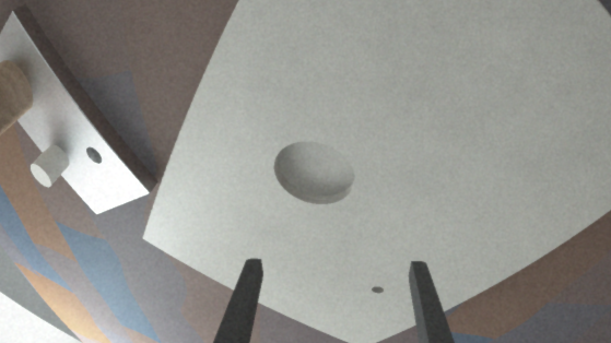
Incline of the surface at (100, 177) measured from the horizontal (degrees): 0 deg
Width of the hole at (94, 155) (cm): 1 centimeter
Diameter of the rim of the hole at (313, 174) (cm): 3 centimeters
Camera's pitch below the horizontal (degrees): 47 deg
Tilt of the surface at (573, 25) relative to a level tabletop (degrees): 0 deg
